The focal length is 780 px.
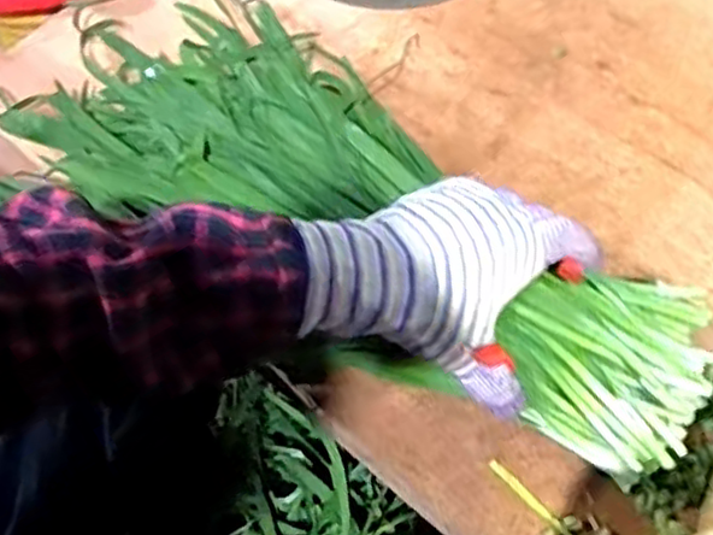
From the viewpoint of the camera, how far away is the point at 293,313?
0.347 metres

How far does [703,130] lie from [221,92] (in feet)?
1.079

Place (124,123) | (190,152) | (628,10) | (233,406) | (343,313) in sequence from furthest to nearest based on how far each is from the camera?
1. (233,406)
2. (628,10)
3. (124,123)
4. (190,152)
5. (343,313)

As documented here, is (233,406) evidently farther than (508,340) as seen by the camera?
Yes

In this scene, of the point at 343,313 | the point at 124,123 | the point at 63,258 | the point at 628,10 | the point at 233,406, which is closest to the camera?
the point at 63,258

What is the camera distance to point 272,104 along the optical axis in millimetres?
497

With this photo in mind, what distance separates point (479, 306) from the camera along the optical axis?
1.231ft

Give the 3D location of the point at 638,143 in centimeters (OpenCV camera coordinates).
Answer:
(19.2, -8.4, 52.8)

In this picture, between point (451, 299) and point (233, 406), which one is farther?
point (233, 406)

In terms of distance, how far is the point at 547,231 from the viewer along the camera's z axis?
39.3cm

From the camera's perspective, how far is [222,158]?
473 mm

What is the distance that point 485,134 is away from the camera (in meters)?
0.540

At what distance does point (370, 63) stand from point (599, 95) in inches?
6.50

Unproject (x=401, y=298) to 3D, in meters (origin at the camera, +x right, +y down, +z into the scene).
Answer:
(0.021, 0.014, 0.361)

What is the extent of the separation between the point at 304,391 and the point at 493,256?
0.157 m

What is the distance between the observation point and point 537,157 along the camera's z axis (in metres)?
0.531

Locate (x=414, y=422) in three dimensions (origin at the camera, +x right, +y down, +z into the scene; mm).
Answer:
(34, 91, 453)

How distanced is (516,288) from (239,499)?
39.6 cm

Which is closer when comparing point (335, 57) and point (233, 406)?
point (335, 57)

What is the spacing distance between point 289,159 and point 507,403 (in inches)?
7.71

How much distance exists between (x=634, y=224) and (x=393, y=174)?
164 millimetres

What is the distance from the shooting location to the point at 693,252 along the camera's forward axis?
0.494m

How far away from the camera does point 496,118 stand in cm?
54.6
